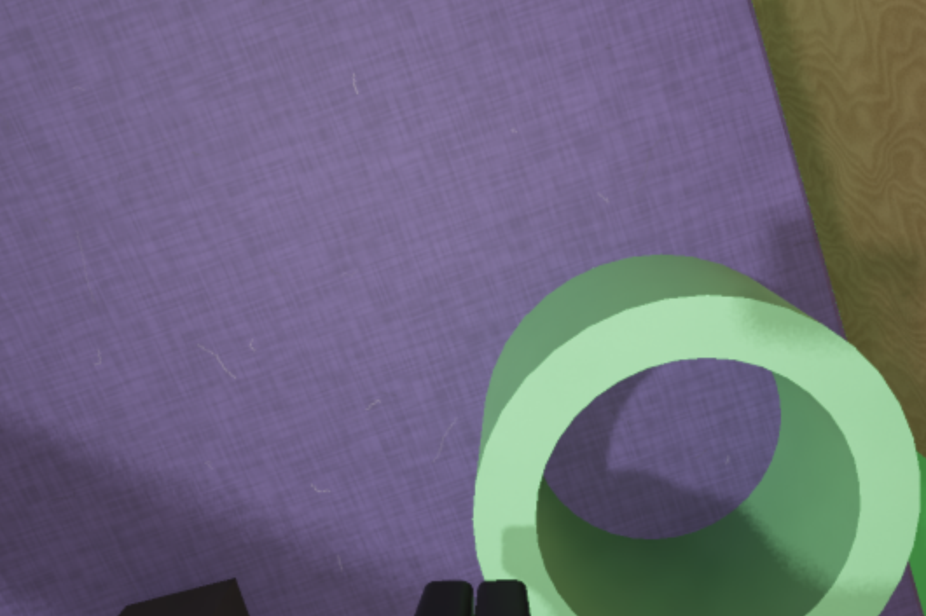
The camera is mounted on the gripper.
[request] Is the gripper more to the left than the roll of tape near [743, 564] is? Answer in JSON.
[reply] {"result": true}
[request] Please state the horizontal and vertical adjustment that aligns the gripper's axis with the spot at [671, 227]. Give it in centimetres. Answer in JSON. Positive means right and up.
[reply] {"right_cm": 5.2, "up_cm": 5.9}
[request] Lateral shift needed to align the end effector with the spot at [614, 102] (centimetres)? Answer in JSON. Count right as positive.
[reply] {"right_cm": 3.4}
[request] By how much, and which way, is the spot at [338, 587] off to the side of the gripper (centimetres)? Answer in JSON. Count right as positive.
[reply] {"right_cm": -4.9}
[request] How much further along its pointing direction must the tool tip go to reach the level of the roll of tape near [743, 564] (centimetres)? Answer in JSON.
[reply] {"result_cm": 5.6}
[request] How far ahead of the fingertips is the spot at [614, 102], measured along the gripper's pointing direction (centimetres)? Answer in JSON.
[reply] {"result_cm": 7.9}
